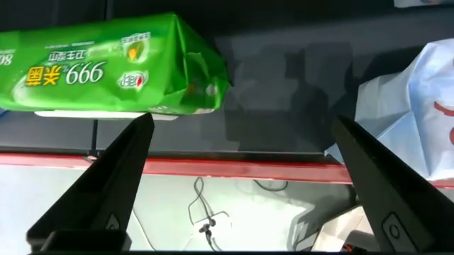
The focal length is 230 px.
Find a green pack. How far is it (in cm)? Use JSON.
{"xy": [126, 64], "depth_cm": 16.5}
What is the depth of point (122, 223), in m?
0.09
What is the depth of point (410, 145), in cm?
12.2
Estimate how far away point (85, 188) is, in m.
0.08
